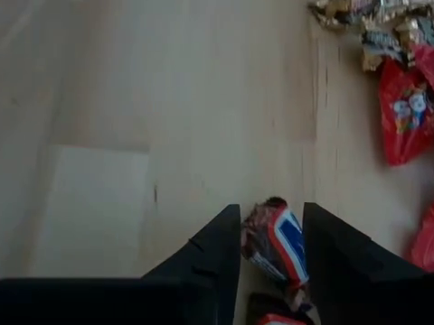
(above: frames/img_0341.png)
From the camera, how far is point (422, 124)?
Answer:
approx. 16.5 centimetres
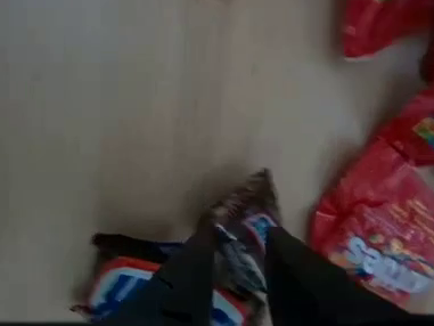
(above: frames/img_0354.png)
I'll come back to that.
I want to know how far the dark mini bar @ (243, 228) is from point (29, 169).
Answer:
approx. 7.6 centimetres
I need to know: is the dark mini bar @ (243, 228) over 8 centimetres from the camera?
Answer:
yes
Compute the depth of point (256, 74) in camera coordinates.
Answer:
approx. 14.2 centimetres
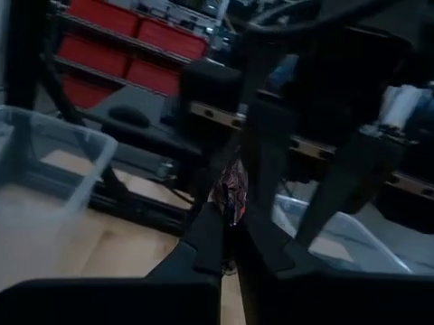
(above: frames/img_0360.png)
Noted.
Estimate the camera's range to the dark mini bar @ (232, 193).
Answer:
approx. 9.6 centimetres
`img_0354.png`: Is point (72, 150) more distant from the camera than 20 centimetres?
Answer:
no
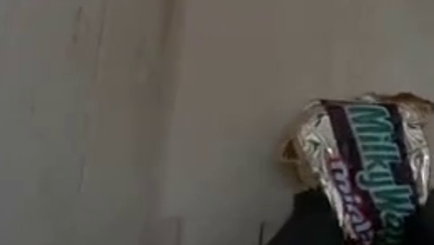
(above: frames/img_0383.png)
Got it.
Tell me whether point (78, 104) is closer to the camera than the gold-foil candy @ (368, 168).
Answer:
no
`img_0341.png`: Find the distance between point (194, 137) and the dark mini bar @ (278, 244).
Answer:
approx. 6.7 centimetres
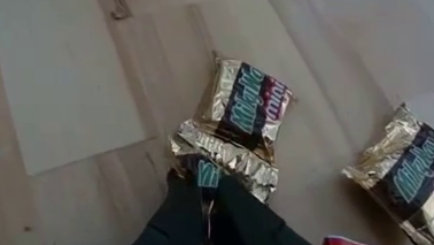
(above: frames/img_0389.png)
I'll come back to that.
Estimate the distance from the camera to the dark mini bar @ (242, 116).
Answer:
approx. 12.5 centimetres
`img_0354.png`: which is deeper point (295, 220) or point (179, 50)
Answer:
point (295, 220)
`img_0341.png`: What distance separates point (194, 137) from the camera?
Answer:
approx. 15.4 centimetres
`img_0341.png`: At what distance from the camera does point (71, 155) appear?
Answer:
approx. 13.9 centimetres
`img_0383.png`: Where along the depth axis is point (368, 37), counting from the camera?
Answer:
approx. 12.0 centimetres
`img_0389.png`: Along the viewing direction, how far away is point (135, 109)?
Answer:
approx. 13.0 centimetres
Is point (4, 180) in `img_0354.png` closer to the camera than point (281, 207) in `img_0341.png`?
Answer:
yes
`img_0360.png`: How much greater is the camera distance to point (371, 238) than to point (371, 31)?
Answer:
approx. 35.4 centimetres
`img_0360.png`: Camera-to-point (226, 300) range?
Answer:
approx. 45.2 centimetres
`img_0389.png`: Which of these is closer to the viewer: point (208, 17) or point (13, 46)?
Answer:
point (13, 46)
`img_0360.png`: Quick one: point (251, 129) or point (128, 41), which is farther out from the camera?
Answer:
point (128, 41)
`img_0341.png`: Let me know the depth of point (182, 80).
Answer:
approx. 16.0 centimetres
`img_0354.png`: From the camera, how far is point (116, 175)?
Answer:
approx. 13.0 centimetres
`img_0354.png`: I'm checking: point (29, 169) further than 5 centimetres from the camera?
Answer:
yes
